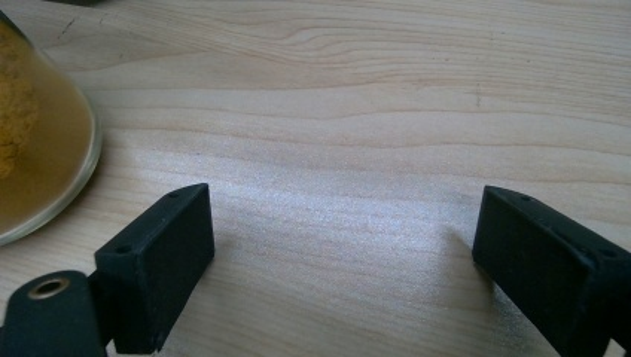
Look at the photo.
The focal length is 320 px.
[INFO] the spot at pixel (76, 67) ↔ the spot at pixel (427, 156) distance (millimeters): 82
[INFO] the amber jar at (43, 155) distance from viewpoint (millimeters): 50
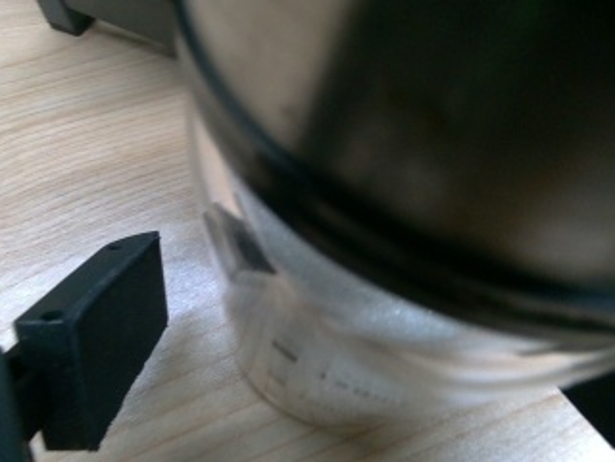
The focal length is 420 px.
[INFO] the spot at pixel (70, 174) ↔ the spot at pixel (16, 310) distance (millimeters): 51
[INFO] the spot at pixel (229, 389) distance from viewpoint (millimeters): 117
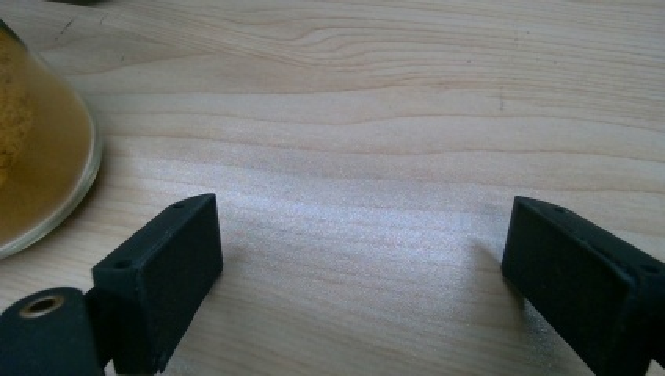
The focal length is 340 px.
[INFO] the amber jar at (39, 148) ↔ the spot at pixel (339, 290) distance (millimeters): 49
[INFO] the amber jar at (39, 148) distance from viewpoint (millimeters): 49
